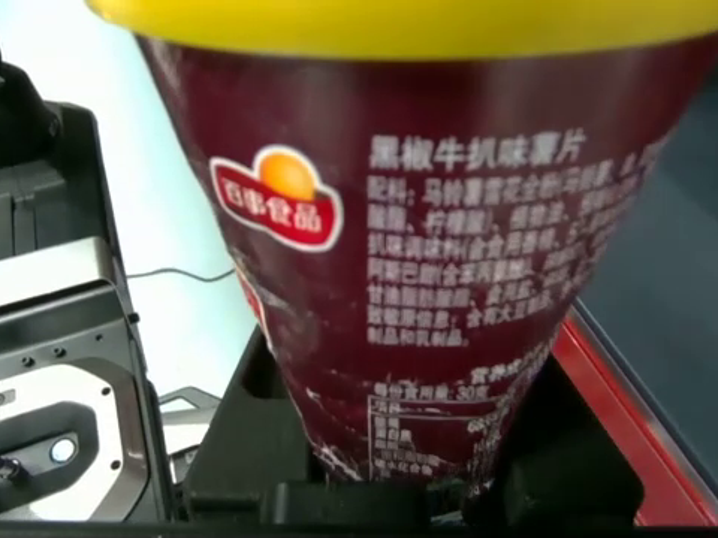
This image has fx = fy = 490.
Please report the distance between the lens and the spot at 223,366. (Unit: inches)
~46.5in.
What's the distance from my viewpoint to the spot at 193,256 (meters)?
~1.342m.
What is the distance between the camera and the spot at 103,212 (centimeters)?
~44.8cm.
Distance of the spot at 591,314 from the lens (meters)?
~0.279m.
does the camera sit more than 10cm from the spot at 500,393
No.
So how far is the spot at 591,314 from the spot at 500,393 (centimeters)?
~24.1cm.
